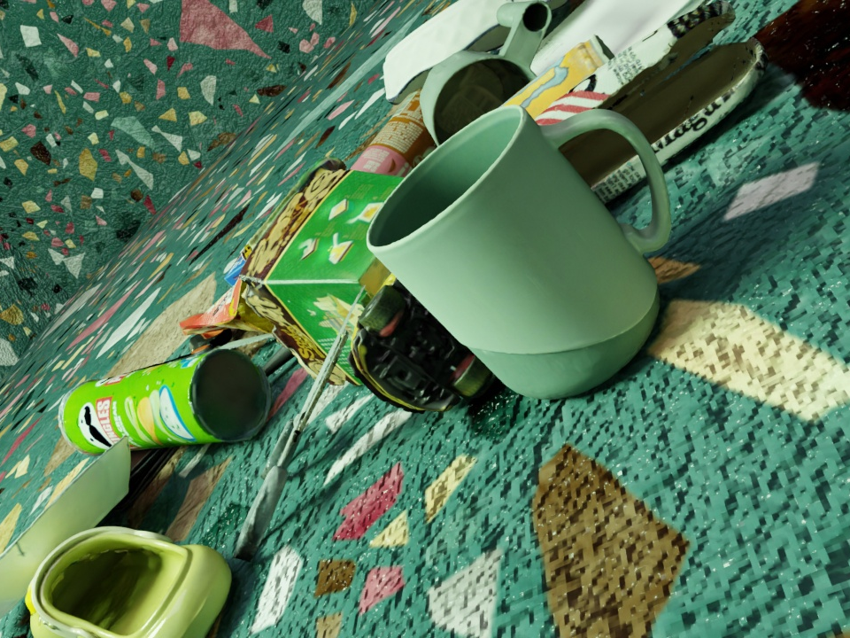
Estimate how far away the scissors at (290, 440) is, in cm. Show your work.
Opposite edges: (361, 287), (246, 561)
Real size across the line of sight ≈ 16.4 cm
Size in the image = √((361 − 246)² + (561 − 287)²) = 297 px
Focal length ≈ 810 px
Depth = focal length × real size ÷ size in the image = 810 × 16.4 ÷ 297 = 44.7 cm
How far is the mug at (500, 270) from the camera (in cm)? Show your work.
Opposite edges: (440, 144), (643, 345)
Real size across the line of sight ≈ 12.1 cm
Size in the image = √((643 − 440)² + (345 − 144)²) = 286 px
Depth = focal length × real size ÷ size in the image = 810 × 12.1 ÷ 286 = 34.3 cm
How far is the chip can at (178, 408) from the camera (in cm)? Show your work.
Opposite edges: (58, 410), (271, 391)
Real size across the line of sight ≈ 17.7 cm
Size in the image = √((271 − 58)² + (410 − 391)²) = 214 px
Depth = focal length × real size ÷ size in the image = 810 × 17.7 ÷ 214 = 67.0 cm
